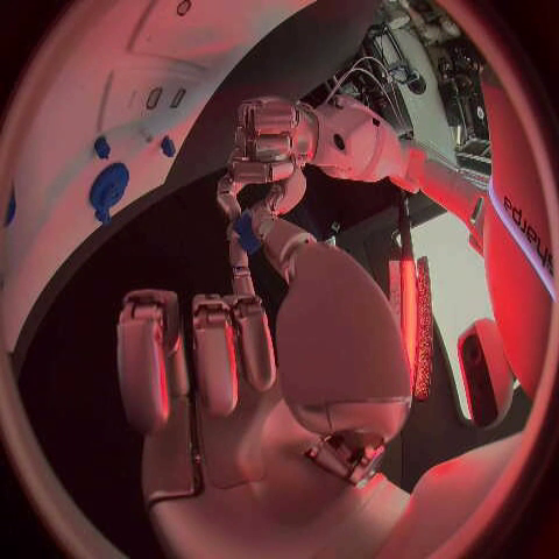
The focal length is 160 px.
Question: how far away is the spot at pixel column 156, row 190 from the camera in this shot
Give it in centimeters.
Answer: Looks like 27.9 centimeters.

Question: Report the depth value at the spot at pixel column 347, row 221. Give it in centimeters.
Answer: Roughly 288.8 centimeters.

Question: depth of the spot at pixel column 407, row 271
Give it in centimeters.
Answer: Somewhere near 41.4 centimeters.

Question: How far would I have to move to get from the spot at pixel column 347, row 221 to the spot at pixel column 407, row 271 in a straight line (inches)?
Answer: Looks like 110.8 inches.

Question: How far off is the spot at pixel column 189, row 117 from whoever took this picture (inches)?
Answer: I'd estimate 6.7 inches.

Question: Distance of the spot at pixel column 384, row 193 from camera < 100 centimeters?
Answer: No.

